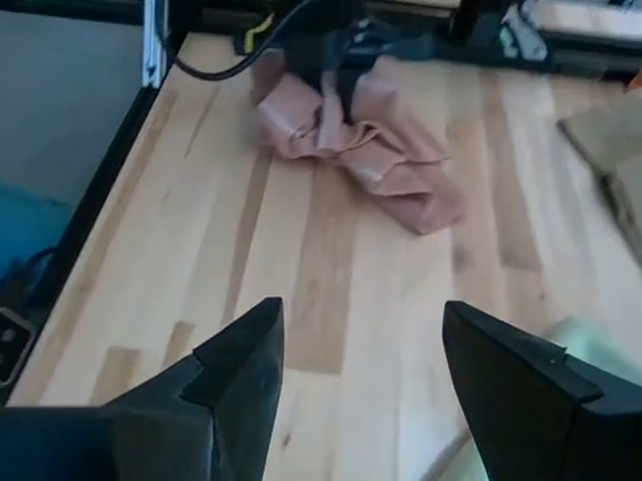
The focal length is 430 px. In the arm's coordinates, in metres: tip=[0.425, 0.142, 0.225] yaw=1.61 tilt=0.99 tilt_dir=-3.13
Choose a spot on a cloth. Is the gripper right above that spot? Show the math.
Cloth: pixel (383, 147)
Going straight down, the gripper lands at: (325, 467)
Gap right in the image ≈ 0.053 m
Gap up in the image ≈ 0.269 m
Image right, in the arm's axes = (cos(yaw), sin(yaw)) = (cos(1.61), sin(1.61)) = (-0.039, 0.999)
Image up, in the arm's axes = (-sin(yaw), cos(yaw)) = (-0.999, -0.039)
Move = gap right × image right + gap up × image up = 0.053 × (-0.039, 0.999) + 0.269 × (-0.999, -0.039) = (-0.271, 0.042) m
Target = tip + move = (0.425, 0.142) + (-0.271, 0.042) = (0.154, 0.184) m
Distance to move = √((-0.271)² + 0.042²) = 0.274 m
Lined up (within 0.02 m)? 0.274 ≥ 0.02, so no
